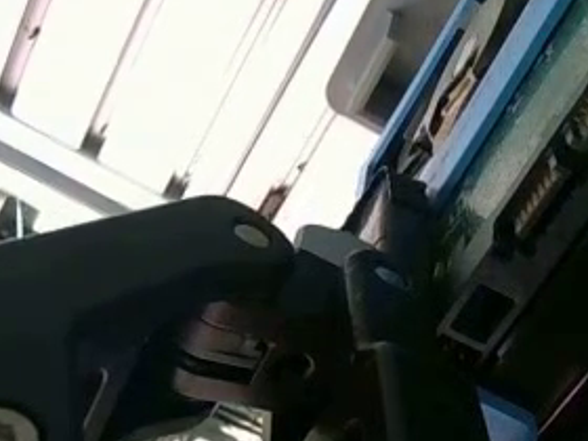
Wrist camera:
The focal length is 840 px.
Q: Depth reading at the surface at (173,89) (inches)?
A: 14.6 in
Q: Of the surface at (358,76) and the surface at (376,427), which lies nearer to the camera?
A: the surface at (376,427)
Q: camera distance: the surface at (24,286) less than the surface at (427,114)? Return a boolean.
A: true
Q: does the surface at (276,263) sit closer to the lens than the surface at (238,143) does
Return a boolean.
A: true
